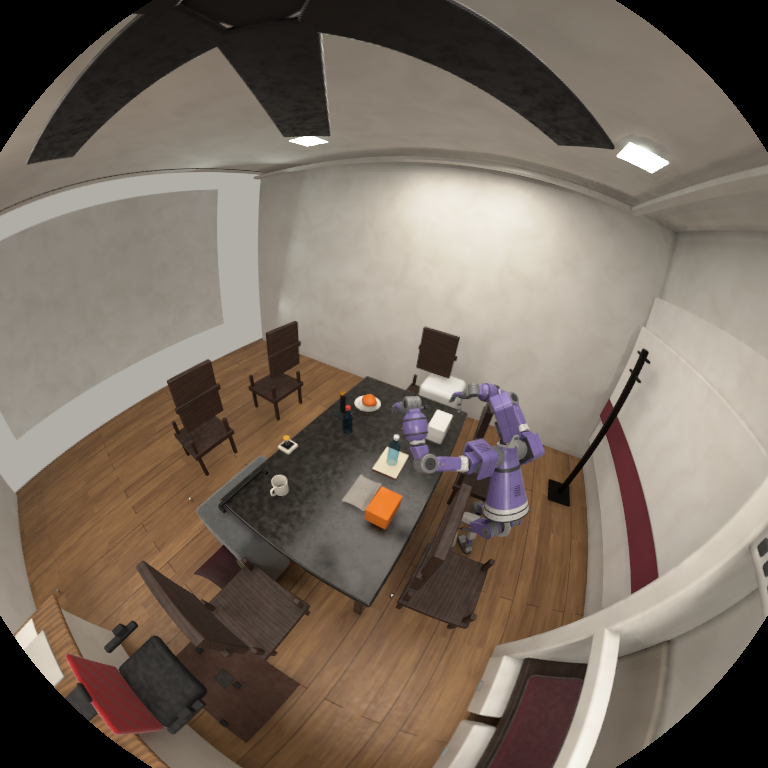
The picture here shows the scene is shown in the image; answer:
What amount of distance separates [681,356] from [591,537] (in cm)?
187.1

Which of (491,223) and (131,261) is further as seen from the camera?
(131,261)

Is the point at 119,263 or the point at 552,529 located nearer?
the point at 552,529

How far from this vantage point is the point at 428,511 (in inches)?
87.00

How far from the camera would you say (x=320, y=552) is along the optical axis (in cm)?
111.5

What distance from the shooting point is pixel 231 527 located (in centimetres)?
115.7

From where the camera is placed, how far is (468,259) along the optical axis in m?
2.58

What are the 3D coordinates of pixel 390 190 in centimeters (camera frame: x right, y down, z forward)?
(7.5, -223.1, 256.3)

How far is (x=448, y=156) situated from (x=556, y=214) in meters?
1.25

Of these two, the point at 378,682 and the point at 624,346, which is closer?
the point at 378,682

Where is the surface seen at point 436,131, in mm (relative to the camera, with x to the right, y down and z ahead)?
(420, -2020, 1462)

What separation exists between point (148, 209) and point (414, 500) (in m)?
5.81

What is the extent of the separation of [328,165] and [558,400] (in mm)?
3995

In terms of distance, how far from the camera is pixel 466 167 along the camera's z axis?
6.842 feet

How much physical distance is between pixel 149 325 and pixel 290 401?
3532 millimetres

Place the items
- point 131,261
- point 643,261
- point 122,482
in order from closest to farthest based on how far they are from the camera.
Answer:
point 643,261 → point 122,482 → point 131,261

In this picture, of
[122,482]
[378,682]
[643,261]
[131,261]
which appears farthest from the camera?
[131,261]

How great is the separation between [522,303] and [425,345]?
1158mm

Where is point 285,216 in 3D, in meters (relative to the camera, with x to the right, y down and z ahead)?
(-1.477, -2.511, 3.327)

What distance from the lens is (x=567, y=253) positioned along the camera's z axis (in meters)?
2.04

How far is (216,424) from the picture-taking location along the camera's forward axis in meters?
2.08

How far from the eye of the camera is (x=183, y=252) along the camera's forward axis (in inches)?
148.81

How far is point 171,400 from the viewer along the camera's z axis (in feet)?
9.74
